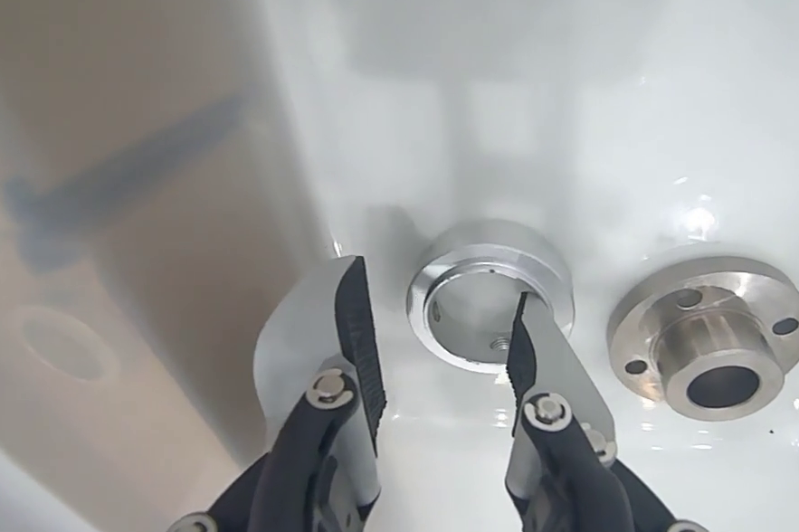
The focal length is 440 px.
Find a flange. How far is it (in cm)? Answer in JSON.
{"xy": [709, 334], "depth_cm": 11.3}
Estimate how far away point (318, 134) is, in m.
0.11
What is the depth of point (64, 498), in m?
0.07
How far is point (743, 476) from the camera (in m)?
0.17
